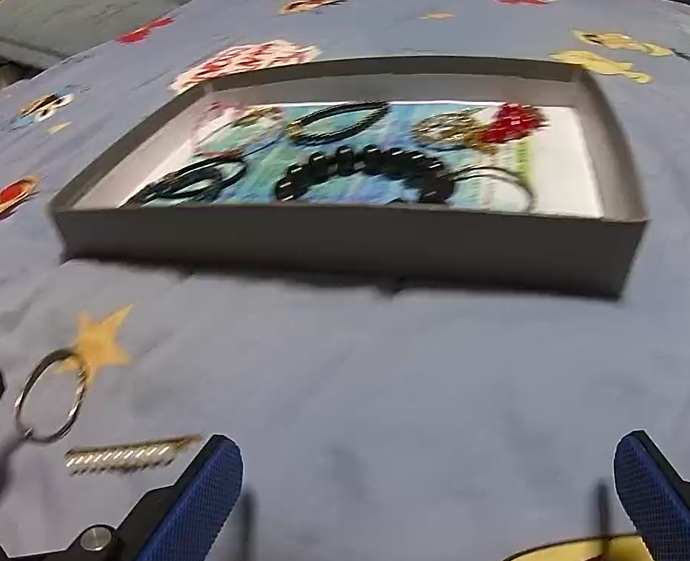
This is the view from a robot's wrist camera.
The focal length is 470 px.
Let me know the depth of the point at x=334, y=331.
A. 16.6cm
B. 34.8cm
A
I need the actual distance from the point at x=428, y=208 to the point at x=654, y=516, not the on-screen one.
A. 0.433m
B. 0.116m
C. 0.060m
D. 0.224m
B
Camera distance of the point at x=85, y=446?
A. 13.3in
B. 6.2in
B
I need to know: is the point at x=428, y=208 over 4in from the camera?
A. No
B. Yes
B
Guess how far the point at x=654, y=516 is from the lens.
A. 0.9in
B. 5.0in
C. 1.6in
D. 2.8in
D
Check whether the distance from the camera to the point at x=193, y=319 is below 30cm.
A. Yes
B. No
A
